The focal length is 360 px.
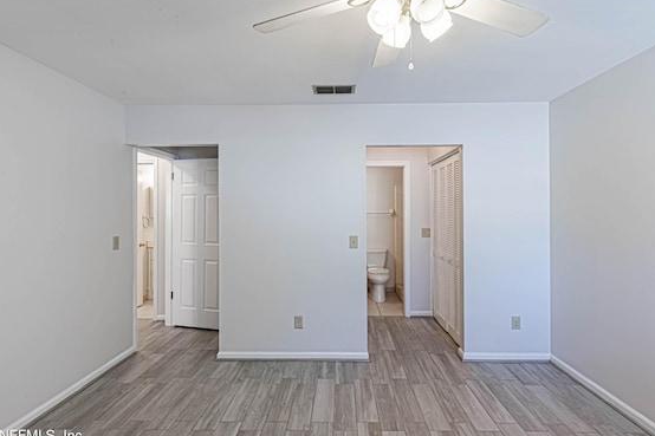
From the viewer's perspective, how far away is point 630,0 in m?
1.65

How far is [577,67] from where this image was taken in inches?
96.7

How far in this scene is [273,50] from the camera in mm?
2187

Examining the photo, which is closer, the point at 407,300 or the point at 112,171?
the point at 112,171

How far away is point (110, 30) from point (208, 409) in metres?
2.47

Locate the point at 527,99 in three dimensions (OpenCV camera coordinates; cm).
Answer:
(180, -106, 315)

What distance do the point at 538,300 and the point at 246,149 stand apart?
3.01 metres

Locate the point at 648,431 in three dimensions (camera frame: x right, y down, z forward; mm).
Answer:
(1962, 1303, 2205)

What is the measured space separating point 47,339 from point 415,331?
3.37 meters

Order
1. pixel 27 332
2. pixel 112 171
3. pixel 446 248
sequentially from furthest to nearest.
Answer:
pixel 446 248
pixel 112 171
pixel 27 332

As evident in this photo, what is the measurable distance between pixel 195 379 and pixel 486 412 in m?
2.22

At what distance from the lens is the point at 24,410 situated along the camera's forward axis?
2.31m

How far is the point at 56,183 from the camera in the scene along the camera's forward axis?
2.56m

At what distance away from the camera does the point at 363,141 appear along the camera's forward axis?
3281 mm

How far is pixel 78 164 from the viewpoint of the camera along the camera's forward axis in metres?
2.78

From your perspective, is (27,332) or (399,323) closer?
(27,332)

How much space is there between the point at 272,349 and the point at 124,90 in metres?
2.58

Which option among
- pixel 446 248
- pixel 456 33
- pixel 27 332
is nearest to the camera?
pixel 456 33

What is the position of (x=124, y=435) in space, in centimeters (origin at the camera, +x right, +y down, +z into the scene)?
(-124, 133, 225)

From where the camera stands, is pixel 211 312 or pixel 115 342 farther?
pixel 211 312

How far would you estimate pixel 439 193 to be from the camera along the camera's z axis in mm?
4193

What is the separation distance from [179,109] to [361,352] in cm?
283

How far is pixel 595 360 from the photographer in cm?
269
